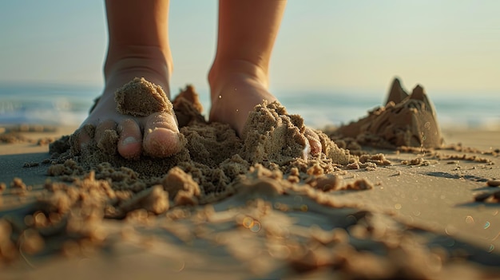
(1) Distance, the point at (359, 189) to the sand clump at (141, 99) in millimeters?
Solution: 189 mm.
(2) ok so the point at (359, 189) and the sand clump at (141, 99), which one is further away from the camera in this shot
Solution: The sand clump at (141, 99).
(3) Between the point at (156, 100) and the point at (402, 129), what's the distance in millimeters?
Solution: 307 mm.
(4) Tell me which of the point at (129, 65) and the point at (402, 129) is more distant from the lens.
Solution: The point at (402, 129).
